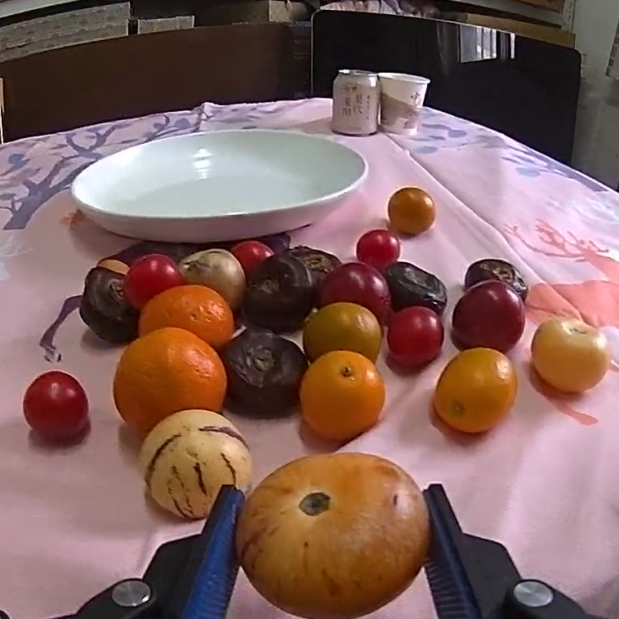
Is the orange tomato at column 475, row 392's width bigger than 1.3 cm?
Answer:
Yes
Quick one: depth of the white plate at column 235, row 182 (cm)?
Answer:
Around 44.5 cm
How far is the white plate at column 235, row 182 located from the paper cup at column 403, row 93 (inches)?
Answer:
Around 12.6 in
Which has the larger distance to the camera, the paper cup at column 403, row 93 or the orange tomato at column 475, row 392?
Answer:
The paper cup
